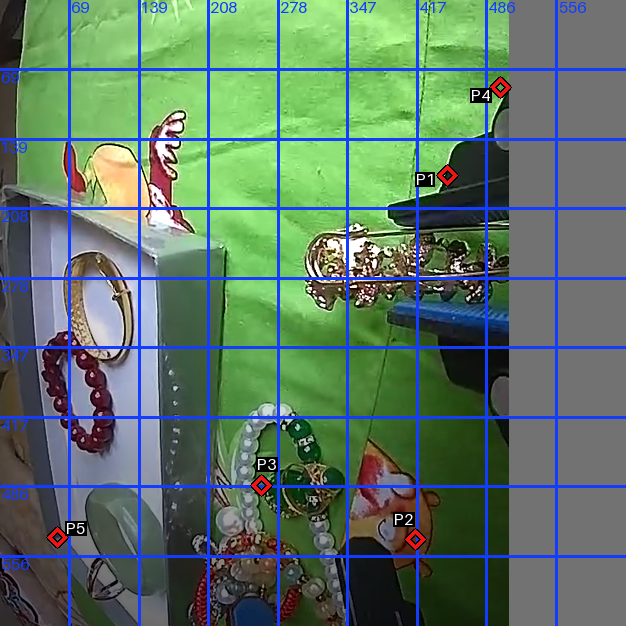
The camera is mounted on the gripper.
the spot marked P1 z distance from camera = 9.0 centimetres
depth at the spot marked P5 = 38.7 centimetres
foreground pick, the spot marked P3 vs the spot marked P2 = the spot marked P2
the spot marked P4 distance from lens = 11.1 centimetres
